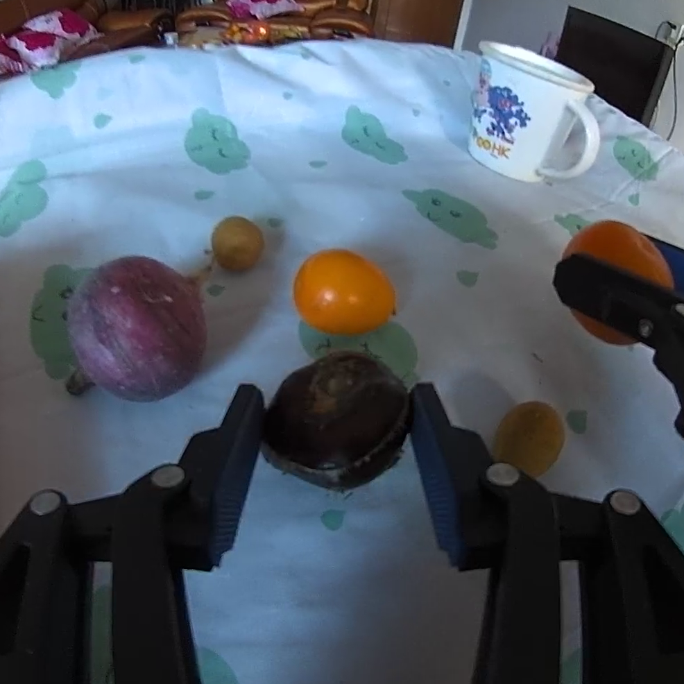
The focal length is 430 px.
Prompt: Suppose the white mug was accidentally set down in the dark fruit at (338, 420)'s spot. To return it, should it go left or right in this view?
A) right
B) left
Response: A

Prompt: Between the white mug and the image centre, which has the larger pixel x-coordinate, the centre or the object?
A) the centre
B) the object
Response: B

